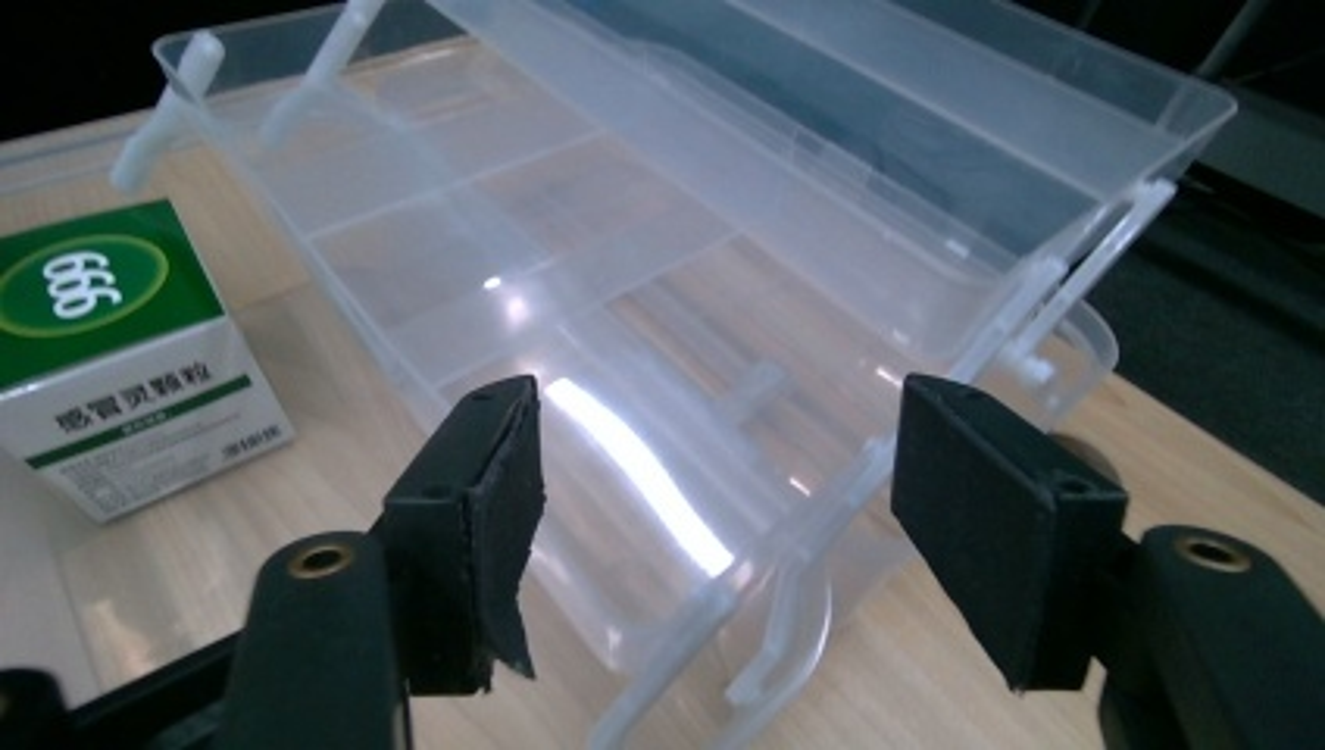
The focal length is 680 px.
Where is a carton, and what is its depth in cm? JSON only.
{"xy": [126, 357], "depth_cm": 22.8}
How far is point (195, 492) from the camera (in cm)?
28.2
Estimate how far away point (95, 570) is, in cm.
25.8
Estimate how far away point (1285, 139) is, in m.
1.28
